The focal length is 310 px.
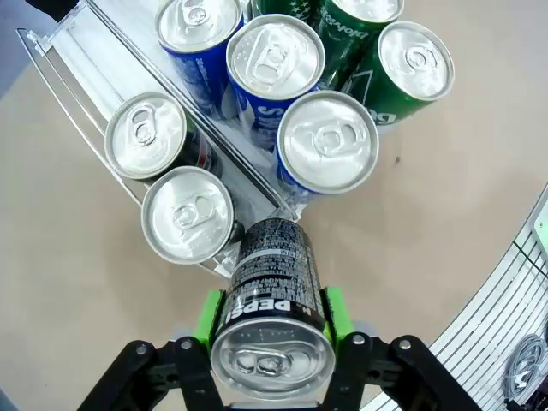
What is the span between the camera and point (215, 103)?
0.754 feet

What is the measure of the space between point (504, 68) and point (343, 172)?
36.2cm

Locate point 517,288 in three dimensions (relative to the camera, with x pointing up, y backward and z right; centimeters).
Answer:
(-15.5, -44.5, 46.4)

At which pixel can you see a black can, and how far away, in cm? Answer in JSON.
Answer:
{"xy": [272, 322], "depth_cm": 10.3}

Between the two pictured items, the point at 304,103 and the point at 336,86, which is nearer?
the point at 304,103

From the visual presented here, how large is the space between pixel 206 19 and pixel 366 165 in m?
0.119

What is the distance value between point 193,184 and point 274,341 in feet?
0.281

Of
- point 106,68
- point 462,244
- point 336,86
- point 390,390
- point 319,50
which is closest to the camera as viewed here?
point 390,390

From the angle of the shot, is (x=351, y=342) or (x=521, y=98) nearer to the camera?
(x=351, y=342)

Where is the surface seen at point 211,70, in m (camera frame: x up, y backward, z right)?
(0.082, -0.170, -0.038)

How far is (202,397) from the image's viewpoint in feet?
0.252

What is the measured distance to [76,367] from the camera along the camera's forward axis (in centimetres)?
28.0

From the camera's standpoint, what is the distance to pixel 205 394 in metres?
0.078

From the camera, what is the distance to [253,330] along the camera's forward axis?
0.340 ft

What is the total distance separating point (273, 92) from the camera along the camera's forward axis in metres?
0.147

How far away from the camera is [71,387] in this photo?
10.98 inches

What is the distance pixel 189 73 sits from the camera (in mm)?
175

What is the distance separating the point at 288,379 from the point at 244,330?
0.031 meters
